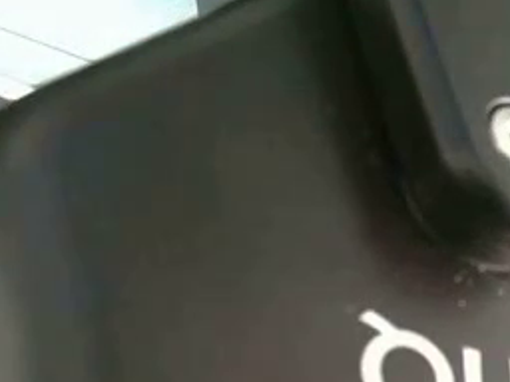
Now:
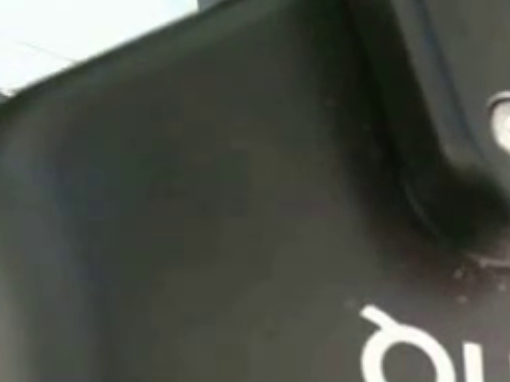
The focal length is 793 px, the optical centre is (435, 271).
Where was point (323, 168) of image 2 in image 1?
moved
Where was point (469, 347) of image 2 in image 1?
moved
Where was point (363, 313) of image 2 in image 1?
moved
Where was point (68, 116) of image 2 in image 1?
on the gripper
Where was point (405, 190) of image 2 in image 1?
moved
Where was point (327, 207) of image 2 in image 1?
moved
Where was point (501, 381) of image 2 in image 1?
moved
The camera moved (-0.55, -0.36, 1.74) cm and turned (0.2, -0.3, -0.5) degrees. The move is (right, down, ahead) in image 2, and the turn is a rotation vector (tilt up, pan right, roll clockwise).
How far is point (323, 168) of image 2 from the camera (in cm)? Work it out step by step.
Same point in image 1: it moved, so can't triangulate
Depth by eye ≈ 8.5 cm
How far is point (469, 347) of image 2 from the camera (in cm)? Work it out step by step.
Same point in image 1: it moved, so can't triangulate
Depth by eye ≈ 8.3 cm
